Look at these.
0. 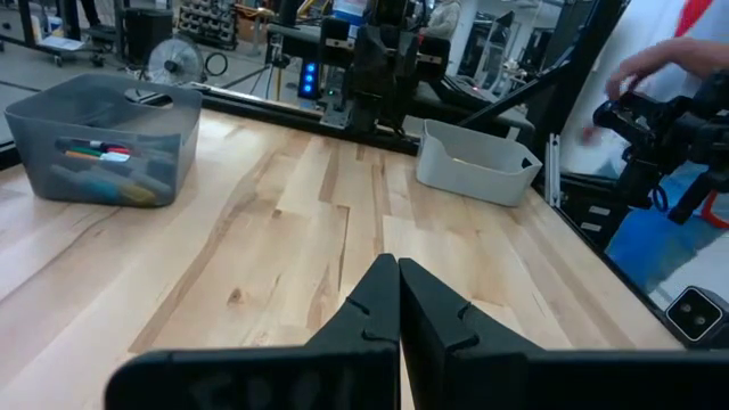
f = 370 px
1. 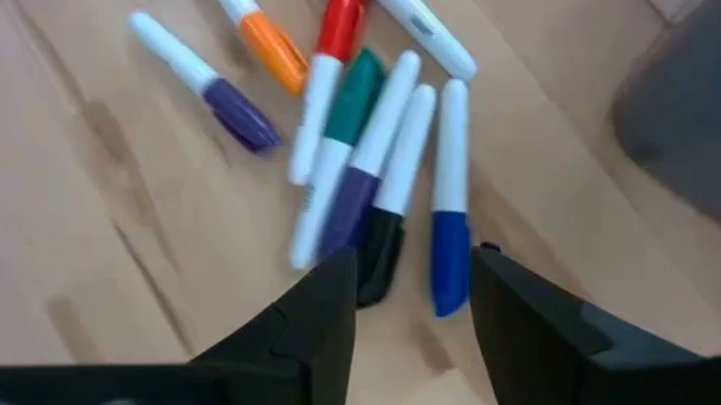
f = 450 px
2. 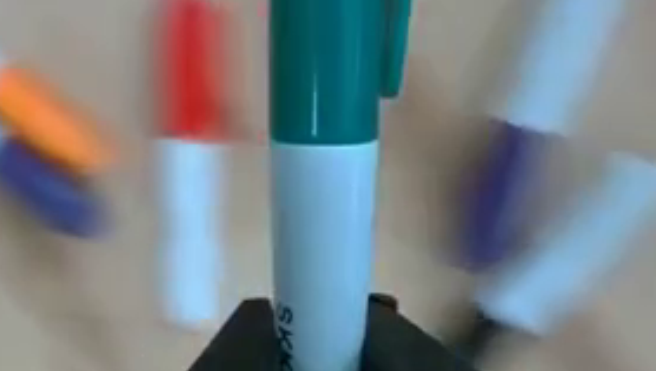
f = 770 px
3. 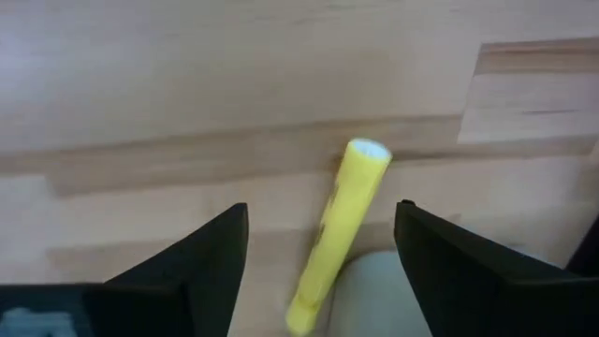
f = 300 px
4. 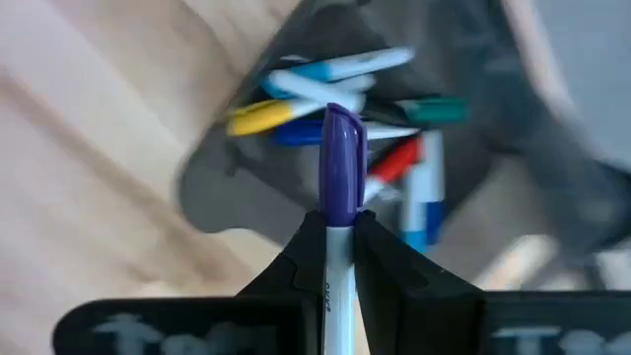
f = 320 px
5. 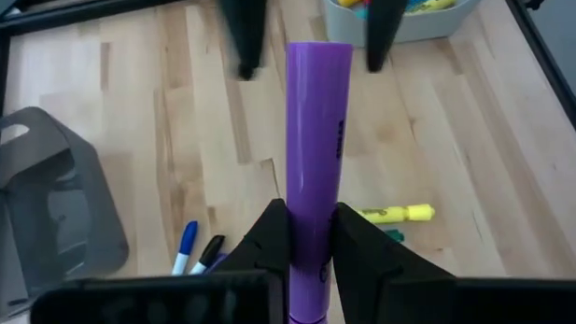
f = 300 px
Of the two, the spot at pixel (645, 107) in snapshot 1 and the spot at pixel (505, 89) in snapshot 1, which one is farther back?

The spot at pixel (505, 89) in snapshot 1.

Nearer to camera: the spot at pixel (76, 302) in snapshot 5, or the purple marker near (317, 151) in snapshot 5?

The spot at pixel (76, 302) in snapshot 5.

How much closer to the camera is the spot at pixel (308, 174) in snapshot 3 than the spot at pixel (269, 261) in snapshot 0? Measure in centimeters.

21.7 cm.

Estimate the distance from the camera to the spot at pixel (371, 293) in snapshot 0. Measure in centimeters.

8.0 cm.

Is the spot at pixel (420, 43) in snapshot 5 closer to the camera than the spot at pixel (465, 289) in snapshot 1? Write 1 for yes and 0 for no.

0

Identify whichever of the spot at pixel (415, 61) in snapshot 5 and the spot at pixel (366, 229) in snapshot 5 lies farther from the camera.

The spot at pixel (415, 61) in snapshot 5.

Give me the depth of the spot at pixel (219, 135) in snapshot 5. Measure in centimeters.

38.6 cm.

